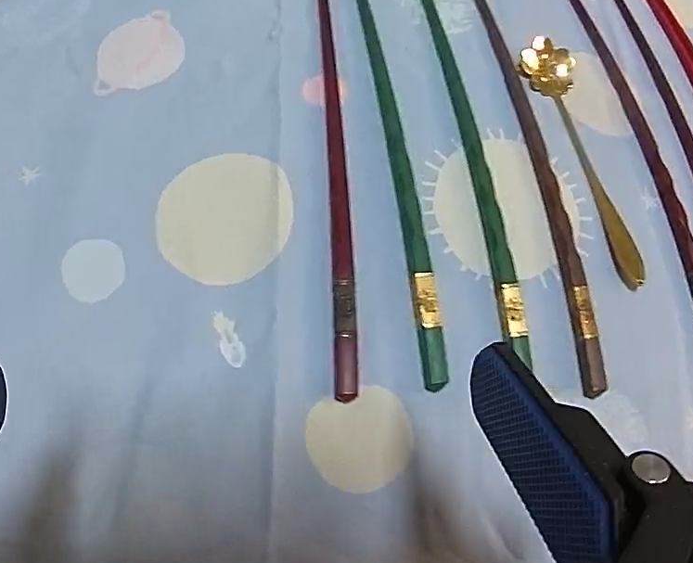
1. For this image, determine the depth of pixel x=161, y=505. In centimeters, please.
16.2 centimeters.
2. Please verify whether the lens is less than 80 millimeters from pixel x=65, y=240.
No.
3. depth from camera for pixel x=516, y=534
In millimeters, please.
167 millimeters.
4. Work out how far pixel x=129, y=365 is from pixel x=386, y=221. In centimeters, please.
10.4 centimeters.
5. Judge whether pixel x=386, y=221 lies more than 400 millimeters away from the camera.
No.
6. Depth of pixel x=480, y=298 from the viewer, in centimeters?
19.9 centimeters.
